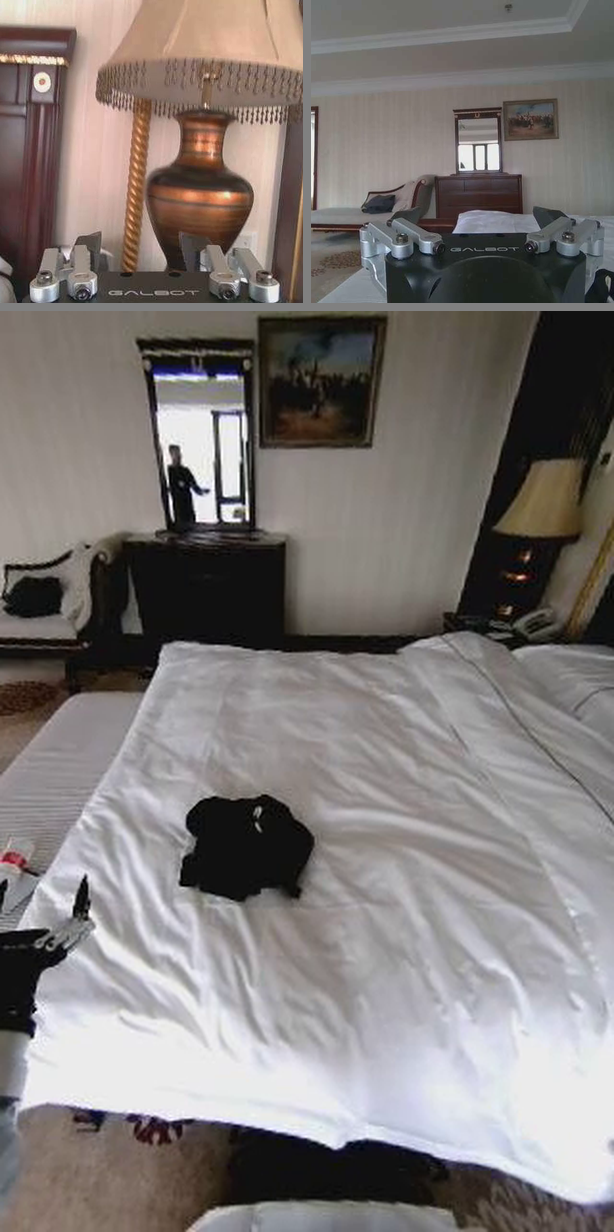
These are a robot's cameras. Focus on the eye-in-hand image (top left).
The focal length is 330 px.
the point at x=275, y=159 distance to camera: 98.6 cm
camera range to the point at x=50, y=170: 88.5 cm
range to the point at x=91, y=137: 98.1 cm
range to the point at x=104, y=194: 97.5 cm
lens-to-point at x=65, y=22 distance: 98.4 cm
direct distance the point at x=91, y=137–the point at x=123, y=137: 9.6 cm
